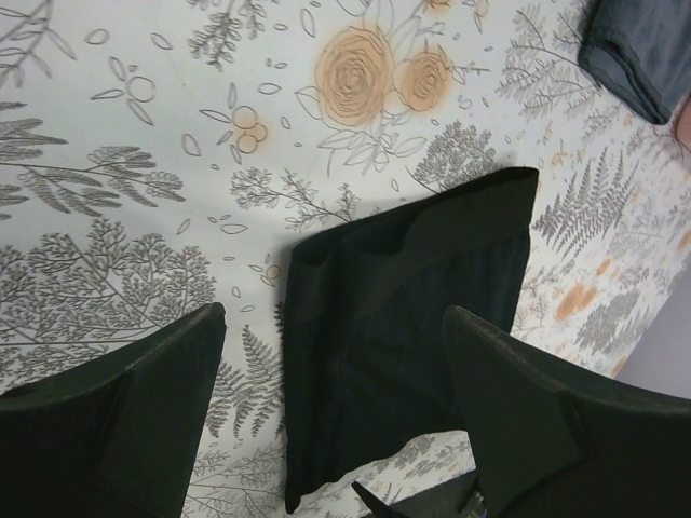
**Give the depth of point column 408, row 77 relative to the camera. Measure in inches. Digits only.**
7.6

**Let me check the distance from point column 165, row 176 to point column 59, row 108. Measure in inches. Digits only.**
1.5

**Distance of point column 613, row 433 from camera < 3 inches? True or false?**
True.

**Work out which of point column 620, row 158 and point column 59, row 108 is closer to the camera.**
point column 59, row 108

**closer one? point column 581, row 285 / point column 165, row 176**
point column 165, row 176

**how far between point column 613, row 433 and point column 408, row 77
Measure in inches. Digits only.**
6.8

